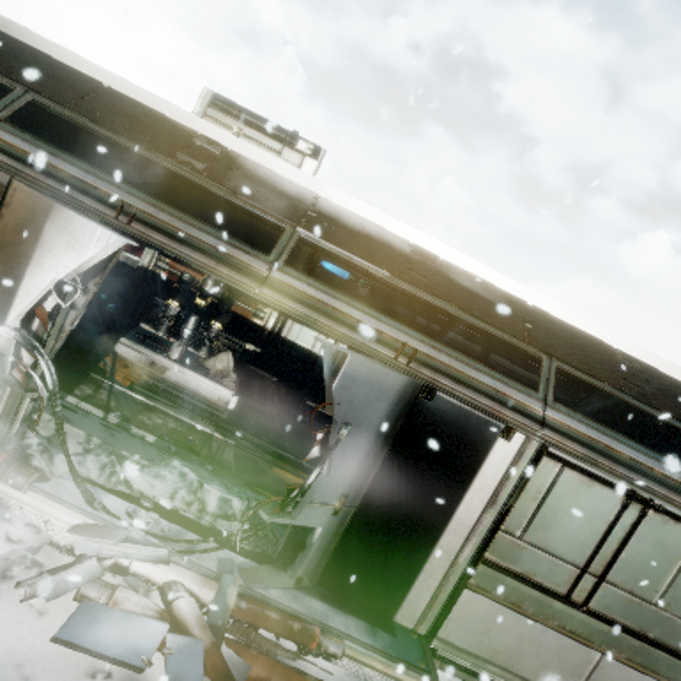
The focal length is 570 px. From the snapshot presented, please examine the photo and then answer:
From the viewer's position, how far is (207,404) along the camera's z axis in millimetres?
12332

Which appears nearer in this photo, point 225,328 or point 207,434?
point 207,434

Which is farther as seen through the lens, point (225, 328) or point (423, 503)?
point (225, 328)

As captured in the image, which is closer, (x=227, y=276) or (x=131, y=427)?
(x=227, y=276)

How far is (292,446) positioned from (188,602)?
7.41 m

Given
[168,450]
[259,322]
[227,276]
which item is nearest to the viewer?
[227,276]

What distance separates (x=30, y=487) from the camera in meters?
5.53

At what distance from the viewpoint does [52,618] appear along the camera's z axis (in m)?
4.56

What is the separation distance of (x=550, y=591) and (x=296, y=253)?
28.0 feet

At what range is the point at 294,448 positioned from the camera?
41.0ft

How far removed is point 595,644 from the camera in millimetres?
6549

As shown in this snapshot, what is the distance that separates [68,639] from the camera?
14.0 ft

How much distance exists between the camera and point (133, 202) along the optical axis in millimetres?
6362

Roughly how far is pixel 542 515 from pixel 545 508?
0.30ft

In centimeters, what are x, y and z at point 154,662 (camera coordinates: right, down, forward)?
(-161, 279, 466)

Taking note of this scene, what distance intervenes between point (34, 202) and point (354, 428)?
3915 mm

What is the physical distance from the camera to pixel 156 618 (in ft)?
15.7

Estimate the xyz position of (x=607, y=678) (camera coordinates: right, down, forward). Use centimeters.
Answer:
(310, 395, 660)

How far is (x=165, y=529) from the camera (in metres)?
6.03

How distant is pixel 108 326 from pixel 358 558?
29.0 feet

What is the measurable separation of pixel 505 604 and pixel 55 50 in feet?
32.4

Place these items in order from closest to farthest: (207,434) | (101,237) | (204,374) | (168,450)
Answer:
(101,237) < (168,450) < (207,434) < (204,374)

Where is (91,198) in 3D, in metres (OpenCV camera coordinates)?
(-2.77, -1.55, 6.18)
